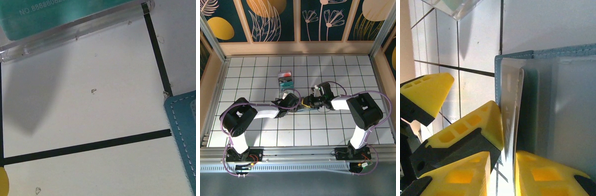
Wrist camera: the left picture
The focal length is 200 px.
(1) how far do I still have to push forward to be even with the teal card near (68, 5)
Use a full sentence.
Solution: Counting only the direction the gripper points, the teal card near (68, 5) is ahead of the jaw tips by 5.7 cm.
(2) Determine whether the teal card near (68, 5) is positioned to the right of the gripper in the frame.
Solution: No.
